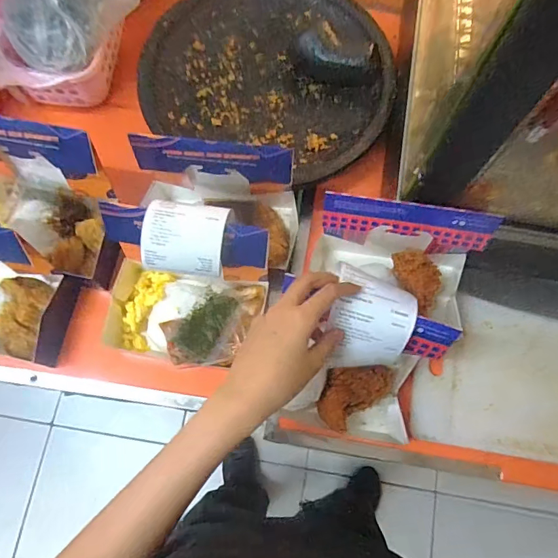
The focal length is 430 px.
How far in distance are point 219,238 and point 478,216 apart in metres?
0.262

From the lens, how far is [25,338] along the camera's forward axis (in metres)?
0.522

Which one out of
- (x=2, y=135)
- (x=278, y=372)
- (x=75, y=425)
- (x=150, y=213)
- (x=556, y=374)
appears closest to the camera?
(x=278, y=372)

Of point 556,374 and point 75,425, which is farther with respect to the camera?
point 75,425

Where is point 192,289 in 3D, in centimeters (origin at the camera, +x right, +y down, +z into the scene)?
(-10.9, 1.4, 55.0)

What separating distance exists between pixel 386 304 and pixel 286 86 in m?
0.403

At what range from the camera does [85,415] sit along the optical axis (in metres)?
1.430

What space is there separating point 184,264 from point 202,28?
0.425 m

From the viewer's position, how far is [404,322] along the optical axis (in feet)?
1.352

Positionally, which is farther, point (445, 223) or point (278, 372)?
point (445, 223)

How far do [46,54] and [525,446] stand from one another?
789 mm

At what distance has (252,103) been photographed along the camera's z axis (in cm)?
65.2

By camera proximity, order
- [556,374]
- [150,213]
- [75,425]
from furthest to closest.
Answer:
1. [75,425]
2. [556,374]
3. [150,213]

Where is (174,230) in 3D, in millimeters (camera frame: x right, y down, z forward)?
(-104, -48, 434)

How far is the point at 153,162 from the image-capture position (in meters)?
0.496

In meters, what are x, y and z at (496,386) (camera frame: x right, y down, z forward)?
(0.278, 0.139, 0.549)

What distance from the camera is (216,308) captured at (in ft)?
1.744

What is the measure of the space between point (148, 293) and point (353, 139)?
1.116ft

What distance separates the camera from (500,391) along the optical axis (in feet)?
1.794

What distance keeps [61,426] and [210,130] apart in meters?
1.218

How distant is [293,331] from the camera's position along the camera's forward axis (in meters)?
0.354

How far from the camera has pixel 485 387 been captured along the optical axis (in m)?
0.548

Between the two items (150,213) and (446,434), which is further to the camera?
(446,434)
